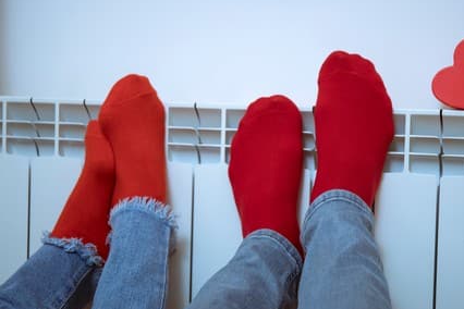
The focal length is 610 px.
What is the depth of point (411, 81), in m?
0.821
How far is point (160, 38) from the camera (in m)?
0.869
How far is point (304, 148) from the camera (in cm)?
80.5
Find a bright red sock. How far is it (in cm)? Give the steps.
Location: (268, 168)
Opposite edges: (268, 227), (269, 97)
Size in the image = sqrt((269 - 268)^2 + (227 - 97)^2) = 130 px
True size: about 17.3 cm
Depth = focal length * true size / size in the image = 610 * 17.3 / 130 = 81.2 cm
